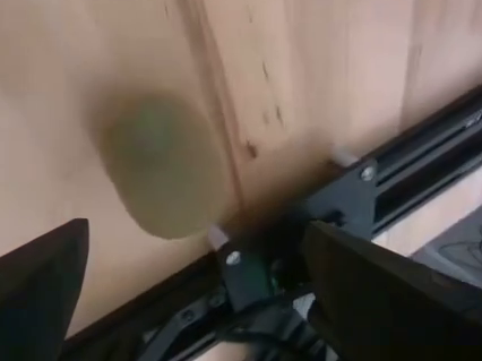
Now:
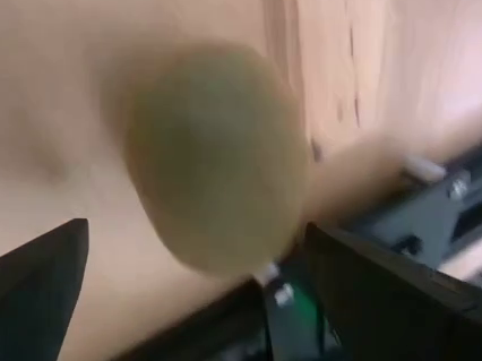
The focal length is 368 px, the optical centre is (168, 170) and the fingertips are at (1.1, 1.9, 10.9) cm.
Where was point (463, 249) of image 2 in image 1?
[389, 225]
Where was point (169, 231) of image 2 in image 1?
[137, 213]
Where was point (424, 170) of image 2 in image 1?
[344, 159]
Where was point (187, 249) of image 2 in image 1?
[151, 224]
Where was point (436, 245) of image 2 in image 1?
[362, 220]
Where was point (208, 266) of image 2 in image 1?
[169, 235]
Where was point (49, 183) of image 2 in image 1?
[59, 181]
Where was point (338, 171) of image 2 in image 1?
[274, 163]
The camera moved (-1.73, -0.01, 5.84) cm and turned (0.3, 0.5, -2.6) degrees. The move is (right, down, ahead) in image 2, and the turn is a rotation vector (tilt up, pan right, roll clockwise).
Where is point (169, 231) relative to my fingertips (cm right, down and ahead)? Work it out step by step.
Match in image 1: (137, 213)
Lens distortion: small
With the camera's turn undone = (137, 213) rotated by (-0.3, -0.5, 2.6) degrees = (132, 213)
Parallax in x = 132 − 169 = -37 px
Pixels from centre = 132 − 168 = -36 px
Depth = (focal length × move right − pixels from centre × move ahead) / parallax = (368 × (-1.73) − (-36) × 5.84) / (-37) = (-636.64 − (-210.24)) / (-37) = -426.4 / (-37) = 11.5 cm
Right of the camera = (x − centre x) × depth / focal length = (169 − 168) × 11.5 / 368 = 0.0 cm
Down from the camera = (y − centre y) × depth / focal length = (231 − 170) × 11.5 / 368 = 1.9 cm
From the fingertips = (right, down, depth) − fingertips = (0.0, 1.9, 11.5) − (1.1, 1.9, 10.9) = (-1.1, 0.0, 0.6) cm
Between the fingers? maybe
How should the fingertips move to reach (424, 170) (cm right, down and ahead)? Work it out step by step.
Match in image 1: (344, 159)
Lens distortion: small
With the camera's turn undone = (344, 159) rotated by (-0.3, -0.5, 2.6) degrees = (340, 169)
Parallax in x = 340 − 424 = -84 px
Pixels from centre = 340 − 168 = 172 px
Depth = (focal length × move right − pixels from centre × move ahead) / parallax = (368 × (-1.73) − 172 × 5.84) / (-84) = (-636.64 − 1004.48) / (-84) = -1641.12 / (-84) = 19.5 cm
Right of the camera ≈ 13.8 cm
Down from the camera ≈ 0.0 cm
From the fingertips = (right, down, depth) − fingertips = (13.8, 0.0, 19.5) − (1.1, 1.9, 10.9) = (12.7, -1.9, 8.6) cm
Between the fingers? no
